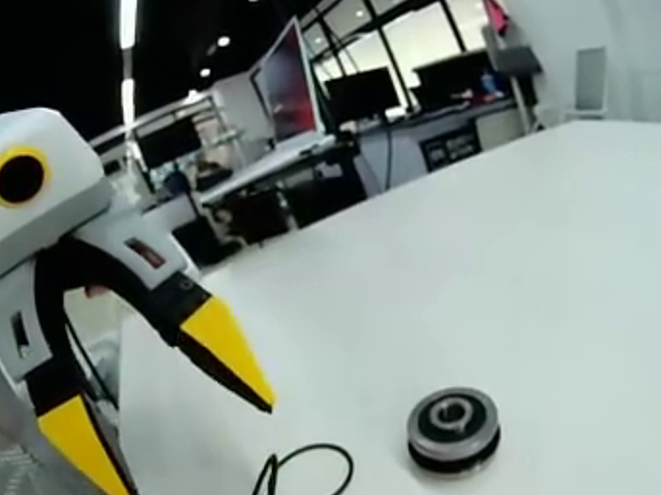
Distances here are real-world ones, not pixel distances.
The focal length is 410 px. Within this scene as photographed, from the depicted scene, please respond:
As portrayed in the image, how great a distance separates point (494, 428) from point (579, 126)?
924mm

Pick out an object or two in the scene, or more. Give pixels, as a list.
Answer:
- thin black rubber ring (303, 480)

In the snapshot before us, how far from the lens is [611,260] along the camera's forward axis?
0.869ft

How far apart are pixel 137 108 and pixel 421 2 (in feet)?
10.73

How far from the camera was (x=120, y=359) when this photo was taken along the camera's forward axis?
387mm

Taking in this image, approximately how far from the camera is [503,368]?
203mm

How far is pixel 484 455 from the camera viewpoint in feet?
0.48

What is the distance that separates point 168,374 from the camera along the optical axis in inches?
12.44

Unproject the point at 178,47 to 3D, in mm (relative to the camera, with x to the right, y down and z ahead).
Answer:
(-1426, -2092, 3577)

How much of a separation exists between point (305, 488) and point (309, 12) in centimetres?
463.6

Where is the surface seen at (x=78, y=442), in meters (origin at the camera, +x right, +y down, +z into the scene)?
(-0.086, 0.065, 0.109)

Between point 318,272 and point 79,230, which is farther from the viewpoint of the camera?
point 318,272

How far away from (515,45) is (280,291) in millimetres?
2413

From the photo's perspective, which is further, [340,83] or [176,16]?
[176,16]

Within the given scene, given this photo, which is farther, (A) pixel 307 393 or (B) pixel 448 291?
(B) pixel 448 291

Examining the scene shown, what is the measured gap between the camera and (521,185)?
1.643ft

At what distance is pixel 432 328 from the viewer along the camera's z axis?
0.866ft

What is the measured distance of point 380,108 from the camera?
8.403 ft
